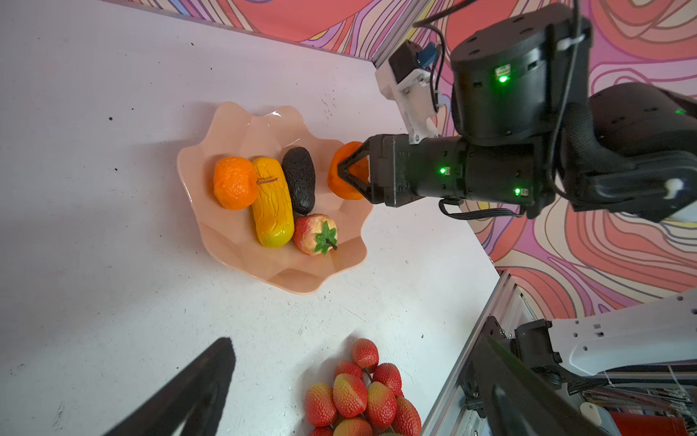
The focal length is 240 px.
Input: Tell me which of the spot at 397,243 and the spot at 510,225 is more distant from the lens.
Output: The spot at 510,225
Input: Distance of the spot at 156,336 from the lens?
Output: Roughly 22.9 cm
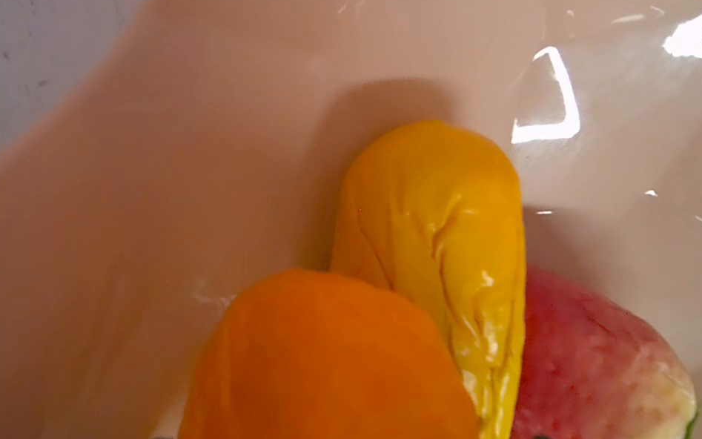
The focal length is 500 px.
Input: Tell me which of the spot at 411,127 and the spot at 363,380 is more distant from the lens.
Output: The spot at 411,127
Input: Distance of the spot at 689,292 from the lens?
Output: Roughly 18.5 cm
